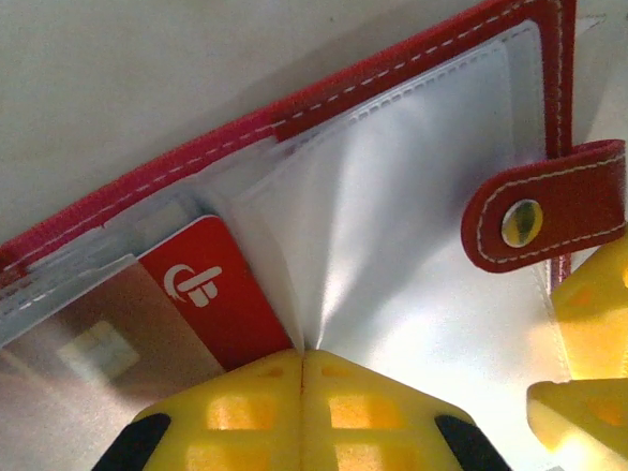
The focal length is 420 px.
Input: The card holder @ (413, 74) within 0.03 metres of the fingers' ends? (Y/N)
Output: N
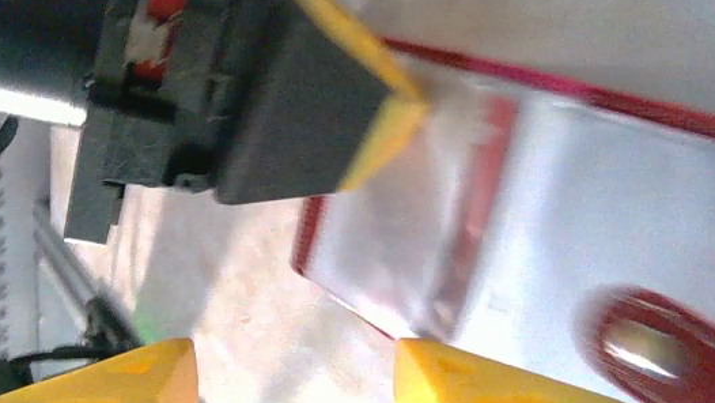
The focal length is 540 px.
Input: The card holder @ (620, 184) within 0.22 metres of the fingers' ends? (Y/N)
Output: Y
